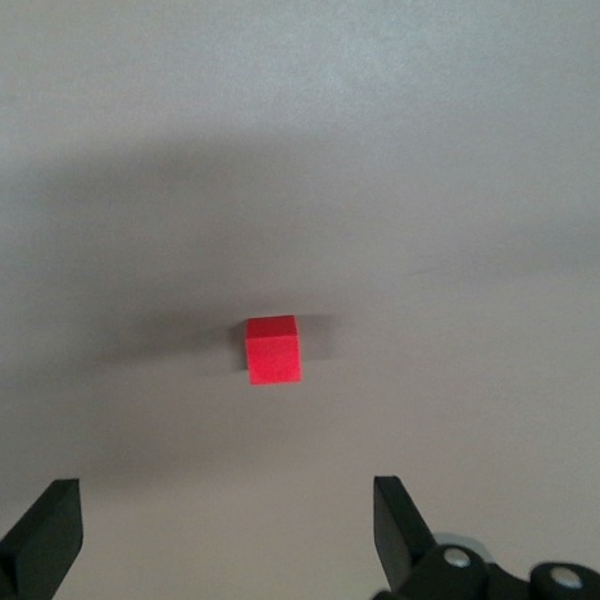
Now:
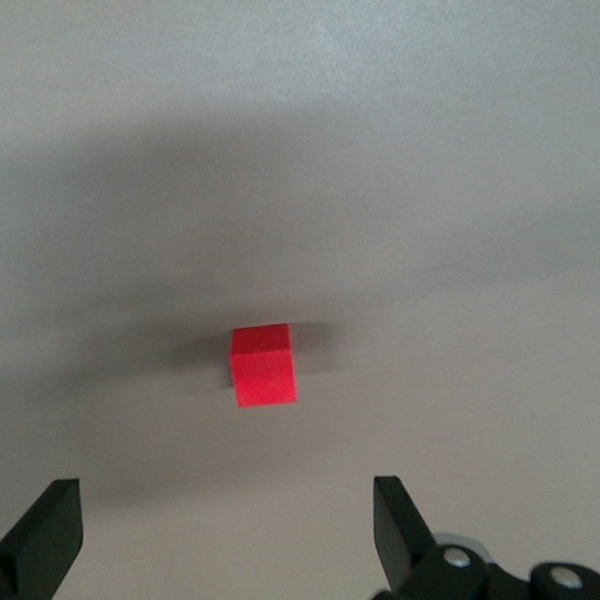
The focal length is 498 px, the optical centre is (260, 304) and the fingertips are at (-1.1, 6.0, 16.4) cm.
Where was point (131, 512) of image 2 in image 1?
[139, 490]
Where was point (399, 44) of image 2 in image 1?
[394, 85]
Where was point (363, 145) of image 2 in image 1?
[363, 166]
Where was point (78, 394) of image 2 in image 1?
[99, 375]
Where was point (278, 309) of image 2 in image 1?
[286, 302]
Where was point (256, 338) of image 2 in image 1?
[267, 324]
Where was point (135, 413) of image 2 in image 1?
[152, 393]
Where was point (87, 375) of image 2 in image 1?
[109, 358]
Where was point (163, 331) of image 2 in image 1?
[184, 319]
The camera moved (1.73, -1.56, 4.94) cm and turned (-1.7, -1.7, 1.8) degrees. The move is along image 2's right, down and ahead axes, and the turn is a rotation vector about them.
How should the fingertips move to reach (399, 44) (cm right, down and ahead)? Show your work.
In image 1: (394, 85)
Lens distortion: small
Without the rotation = (394, 85) rotated by (1.7, 1.7, -1.8) degrees = (405, 61)
Shift in y = 61 - 44 = 17 px
Pixels from centre = 61 - 304 = -243 px
Depth = (focal length × move down - pixels from centre × move ahead) / shift = (498 × (-1.56) - (-243) × 4.94) / 17 = (-776.88 - (-1200.42)) / 17 = 423.54 / 17 = 24.9 cm
Right of the camera ≈ 7.0 cm
Down from the camera ≈ -13.2 cm
From the fingertips = (right, down, depth) - fingertips = (7.0, -13.2, 24.9) - (-1.1, 6.0, 16.4) = (8.1, -19.2, 8.5) cm
Between the fingers? no
